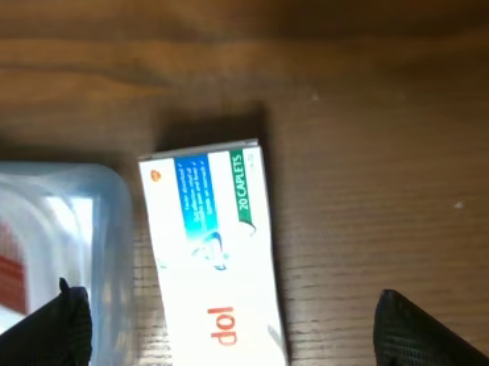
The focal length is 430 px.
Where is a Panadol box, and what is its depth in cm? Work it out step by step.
Pixel: (204, 181)
Endpoints: (161, 287), (272, 272)
Apparent size = √((272 − 161)² + (287 − 272)²) = 112 px
Actual size ≈ 4.8 cm
Distance = focal length × actual size / apparent size = 430 × 4.8 / 112 = 18.4 cm
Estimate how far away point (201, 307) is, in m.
0.183
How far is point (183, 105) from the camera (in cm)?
19.8
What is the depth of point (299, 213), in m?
0.199
